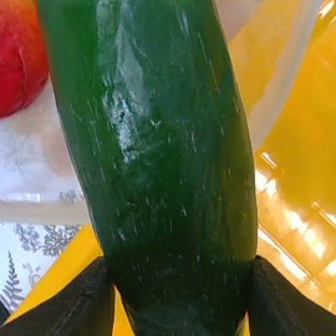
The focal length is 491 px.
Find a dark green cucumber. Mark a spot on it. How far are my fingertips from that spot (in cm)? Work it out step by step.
Where the fingertips would meet: at (182, 267), depth ≈ 14.9 cm
Dark green cucumber: at (143, 112), depth ≈ 10.9 cm
Ahead = object depth − fingertip depth = 10.9 − 14.9 = -4.0 cm
Right of the fingertips ≈ -0.8 cm
Down from the fingertips ≈ -4.0 cm
Total distance = √(ahead² + right² + down²) = √((-4.0)² + (-0.8)² + (-4.0)²) = 5.7 cm
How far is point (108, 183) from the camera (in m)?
0.116
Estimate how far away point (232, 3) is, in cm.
24.2
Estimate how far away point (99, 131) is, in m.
0.111
